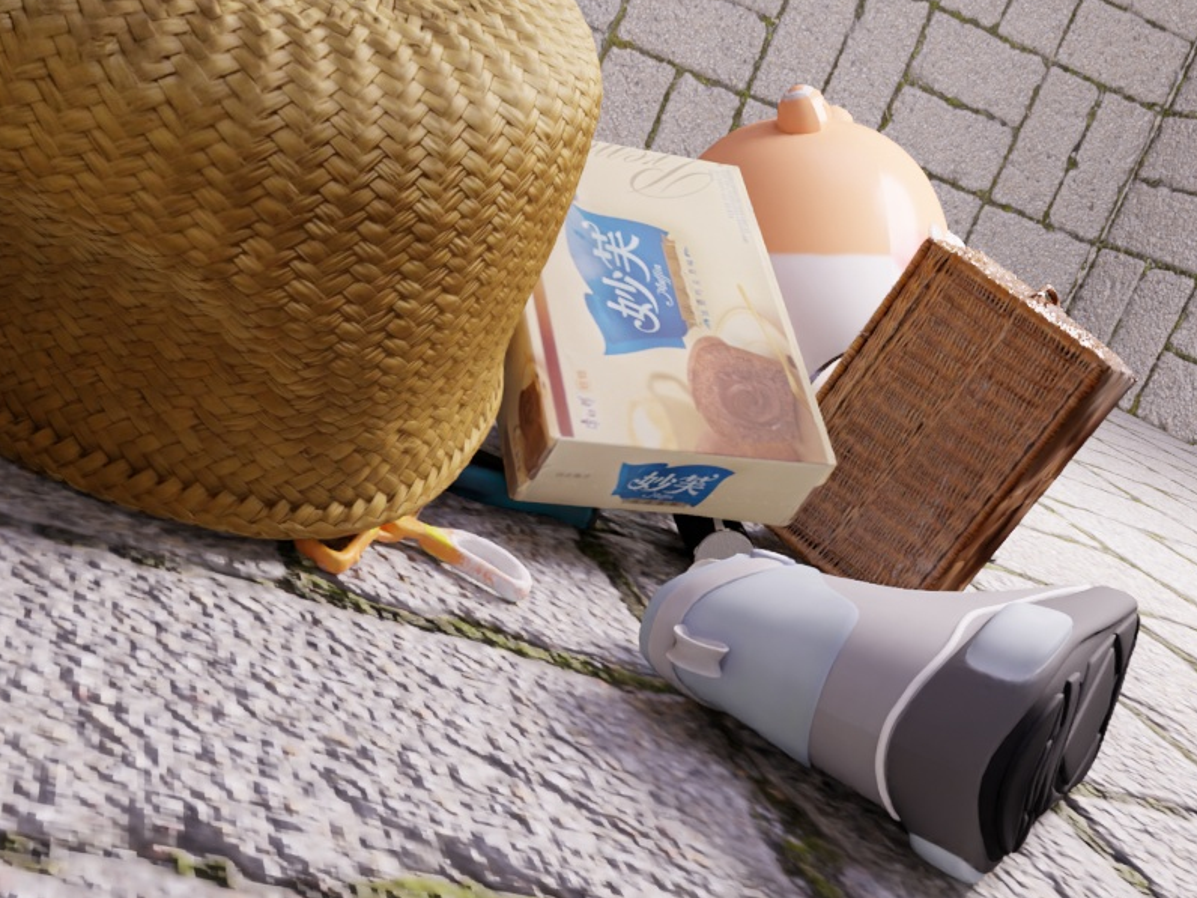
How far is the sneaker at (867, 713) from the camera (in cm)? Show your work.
Edge pixels: (709, 542), (1069, 792)
True size across the view ≈ 18.1 cm
Size in the image = √((1069 - 709)² + (792 - 542)²) = 438 px
Focal length ≈ 1380 px
Distance = focal length × true size / size in the image = 1380 × 18.1 / 438 = 57.0 cm
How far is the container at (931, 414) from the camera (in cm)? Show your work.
Edge pixels: (1051, 287), (841, 577)
True size across the view ≈ 19.9 cm
Size in the image = √((1051 - 841)² + (577 - 287)²) = 358 px
Distance = focal length × true size / size in the image = 1380 × 19.9 / 358 = 76.7 cm
